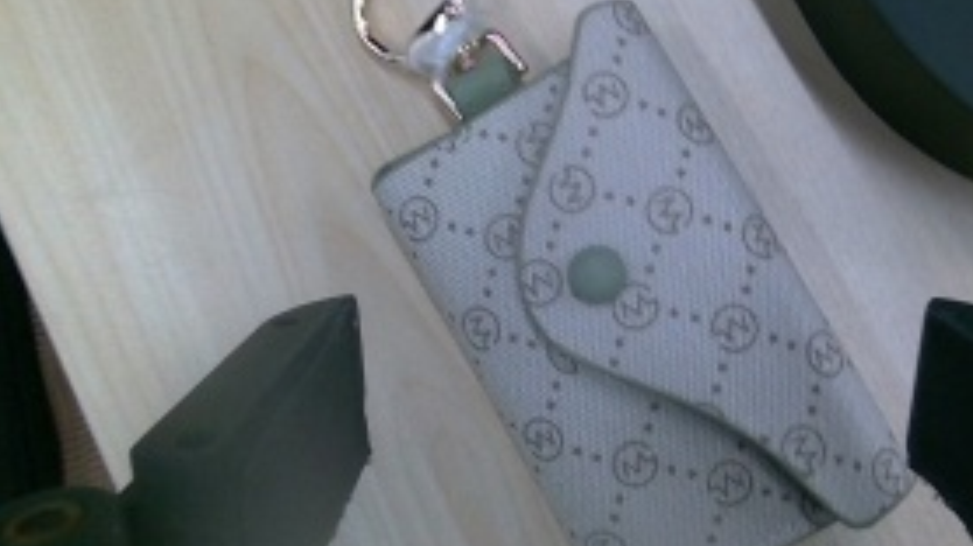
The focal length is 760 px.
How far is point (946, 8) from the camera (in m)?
0.156
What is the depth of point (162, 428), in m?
0.068
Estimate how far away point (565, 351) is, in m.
0.136
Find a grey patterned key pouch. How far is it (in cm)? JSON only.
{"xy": [645, 337], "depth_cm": 13.5}
